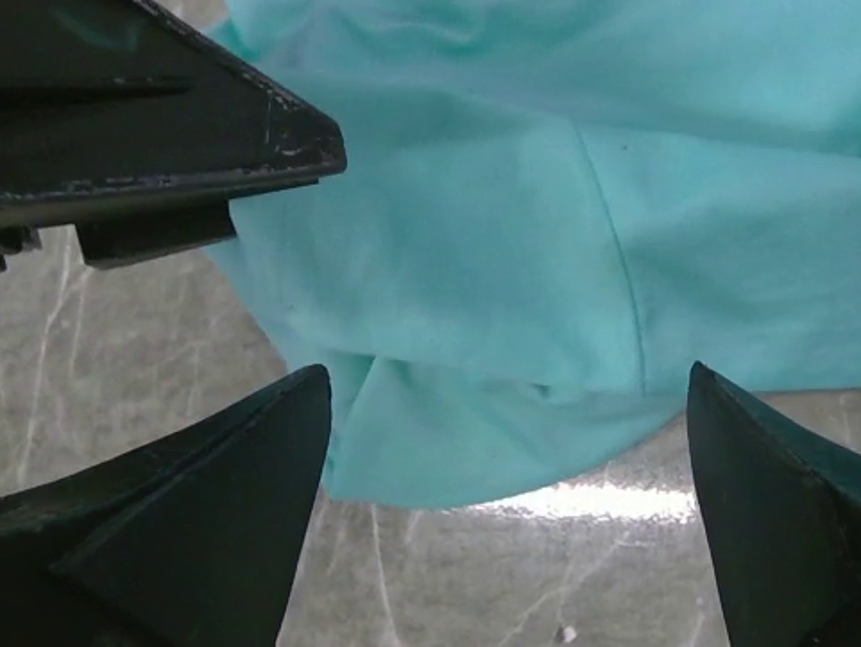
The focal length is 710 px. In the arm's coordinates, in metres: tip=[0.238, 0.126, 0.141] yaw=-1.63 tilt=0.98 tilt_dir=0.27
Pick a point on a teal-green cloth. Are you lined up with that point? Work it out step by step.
Teal-green cloth: at (641, 104)
Going straight down, the gripper lands at: (634, 363)
Gap right in the image ≈ -0.010 m
Gap up in the image ≈ 0.098 m
Image right, in the arm's axes = (cos(yaw), sin(yaw)) = (cos(-1.63), sin(-1.63)) = (-0.059, -0.998)
Image up, in the arm's axes = (-sin(yaw), cos(yaw)) = (0.998, -0.059)
Move = gap right × image right + gap up × image up = -0.010 × (-0.059, -0.998) + 0.098 × (0.998, -0.059) = (0.098, 0.004) m
Goal = tip + move = (0.238, 0.126) + (0.098, 0.004) = (0.336, 0.130) m
Length of the move = √(0.098² + 0.004²) = 0.098 m
Lined up (within 0.02 m)? 0.098 ≥ 0.02, so no
